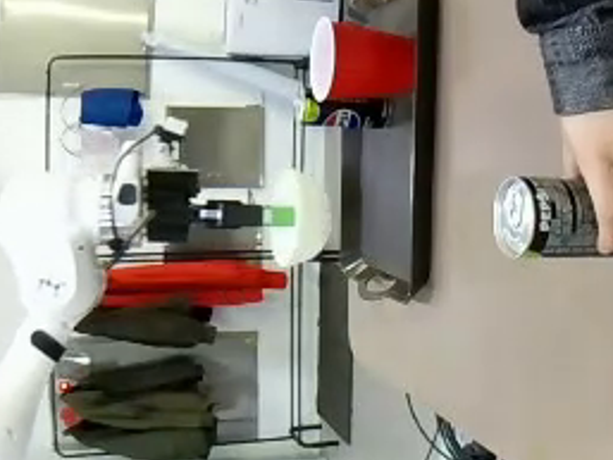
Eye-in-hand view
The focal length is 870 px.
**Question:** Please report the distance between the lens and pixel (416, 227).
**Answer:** 943 millimeters, roughly.

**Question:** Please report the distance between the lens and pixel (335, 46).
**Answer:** 958 millimeters, roughly.

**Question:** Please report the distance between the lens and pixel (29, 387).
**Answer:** 1001 millimeters, roughly.

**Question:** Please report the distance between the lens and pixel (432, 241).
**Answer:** 961 millimeters, roughly.

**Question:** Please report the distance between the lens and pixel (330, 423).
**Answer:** 4756 millimeters, roughly.

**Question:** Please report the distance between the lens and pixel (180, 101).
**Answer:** 4483 millimeters, roughly.

